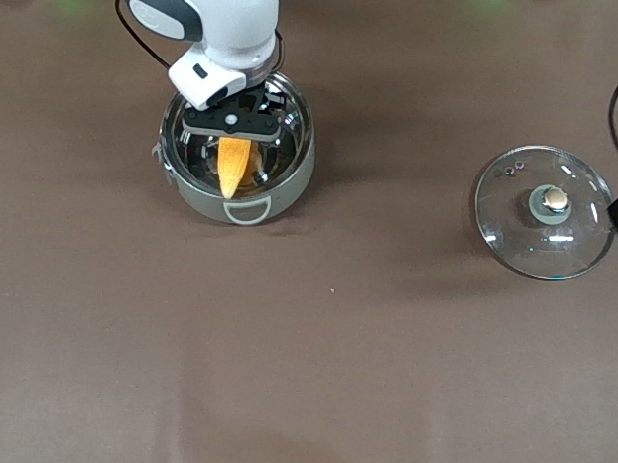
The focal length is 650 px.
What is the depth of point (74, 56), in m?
1.232
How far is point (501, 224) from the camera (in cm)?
109.3
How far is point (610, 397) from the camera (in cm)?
100.0
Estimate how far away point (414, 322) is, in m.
1.043
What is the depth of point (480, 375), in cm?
101.3
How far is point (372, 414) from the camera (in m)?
0.997
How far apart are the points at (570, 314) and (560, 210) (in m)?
0.167
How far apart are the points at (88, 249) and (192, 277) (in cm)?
18.4
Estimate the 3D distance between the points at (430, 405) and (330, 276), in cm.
25.0
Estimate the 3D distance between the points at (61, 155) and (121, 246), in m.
0.208
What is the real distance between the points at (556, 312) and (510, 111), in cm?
36.0
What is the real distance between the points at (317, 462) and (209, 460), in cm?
16.0
